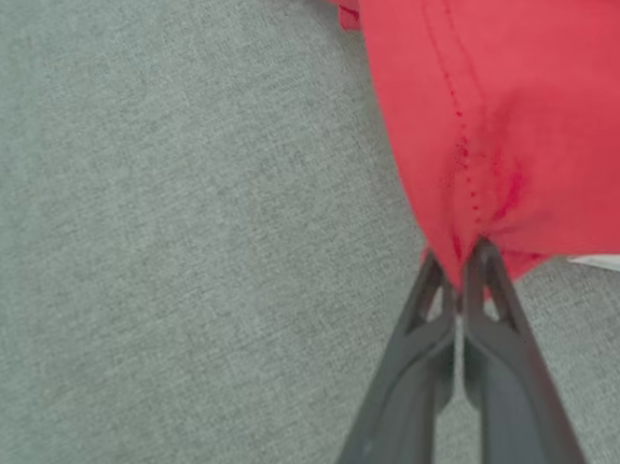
Give me the range from the camera to pixel column 180, row 381. In inches, please.
6.8 inches.
Pixel column 236, row 206 from pixel column 182, row 296, distance, in inches?
1.2 inches.
Looking at this photo, what's the depth of pixel column 120, row 114, in inches?
7.9 inches.
Depth estimate for pixel column 236, row 206, please. In inches, please.
7.0 inches.
From this vantage point, how far off is pixel column 81, row 262, in inches?
7.6 inches.
What's the depth to pixel column 368, row 159, in inches?
6.6 inches.
